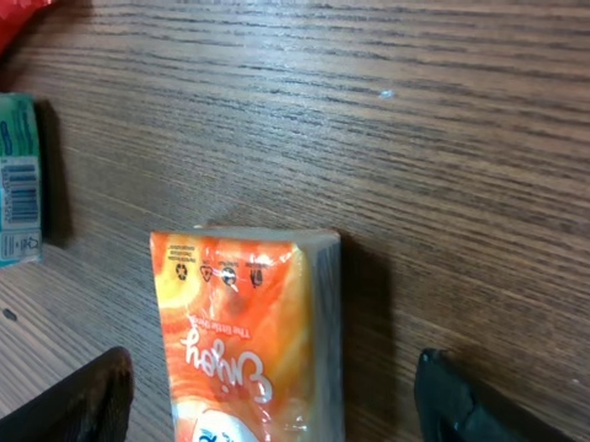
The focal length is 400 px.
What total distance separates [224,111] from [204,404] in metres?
0.086

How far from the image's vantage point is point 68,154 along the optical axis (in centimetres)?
16.6

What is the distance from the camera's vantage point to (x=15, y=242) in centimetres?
16.2

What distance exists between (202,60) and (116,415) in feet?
0.335

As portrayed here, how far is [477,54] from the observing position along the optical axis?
0.089m

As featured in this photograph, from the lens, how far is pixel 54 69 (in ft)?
0.529

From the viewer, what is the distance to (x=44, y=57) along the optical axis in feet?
0.535

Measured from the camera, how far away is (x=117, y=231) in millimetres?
158

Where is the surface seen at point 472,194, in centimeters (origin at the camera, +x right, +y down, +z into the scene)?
(4.1, -0.6, 9.4)

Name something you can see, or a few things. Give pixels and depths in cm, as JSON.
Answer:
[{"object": "pack", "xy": [247, 332], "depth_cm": 9.7}]

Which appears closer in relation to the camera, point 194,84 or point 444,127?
point 444,127

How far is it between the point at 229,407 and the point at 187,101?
0.094 m

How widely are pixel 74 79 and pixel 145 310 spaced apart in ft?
0.322

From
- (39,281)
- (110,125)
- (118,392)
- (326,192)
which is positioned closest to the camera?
(118,392)

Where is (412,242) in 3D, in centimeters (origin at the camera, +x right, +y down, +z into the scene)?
(3.0, 0.5, 10.3)

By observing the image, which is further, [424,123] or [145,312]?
[145,312]

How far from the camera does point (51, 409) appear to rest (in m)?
0.062

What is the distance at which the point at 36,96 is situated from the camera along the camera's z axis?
17.0cm
